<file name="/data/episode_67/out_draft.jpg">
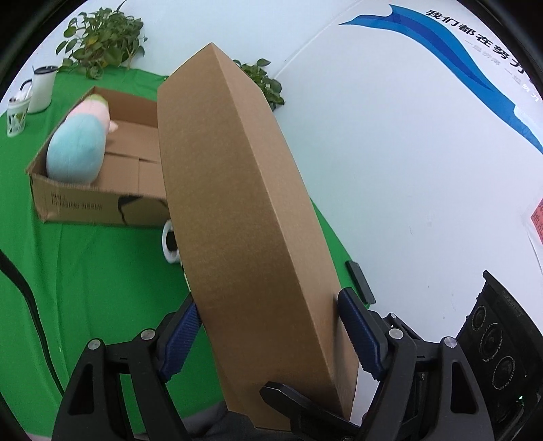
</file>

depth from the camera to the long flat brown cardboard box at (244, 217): 3.3 inches
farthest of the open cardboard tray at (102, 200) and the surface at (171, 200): the open cardboard tray at (102, 200)
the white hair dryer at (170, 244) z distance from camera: 9.6 inches
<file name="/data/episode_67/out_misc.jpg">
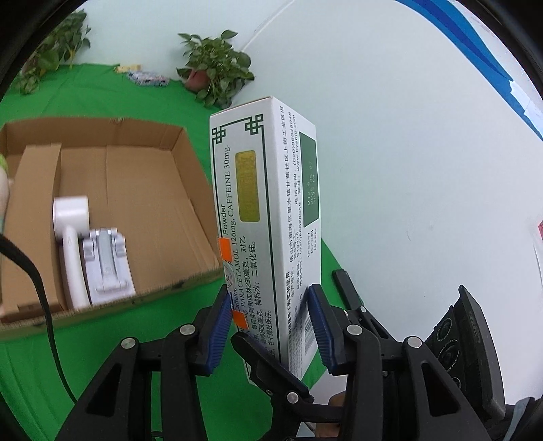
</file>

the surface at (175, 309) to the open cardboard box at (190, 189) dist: 9.4 inches
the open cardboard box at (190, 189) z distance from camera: 15.3 inches
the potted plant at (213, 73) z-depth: 27.5 inches
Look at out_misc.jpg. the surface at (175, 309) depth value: 9.6 inches
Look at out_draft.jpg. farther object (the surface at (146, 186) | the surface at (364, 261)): the surface at (364, 261)
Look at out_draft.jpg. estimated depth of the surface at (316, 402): 2.9 inches
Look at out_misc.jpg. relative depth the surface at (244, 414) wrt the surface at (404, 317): -14.9 inches
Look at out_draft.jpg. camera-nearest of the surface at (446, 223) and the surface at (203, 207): the surface at (203, 207)
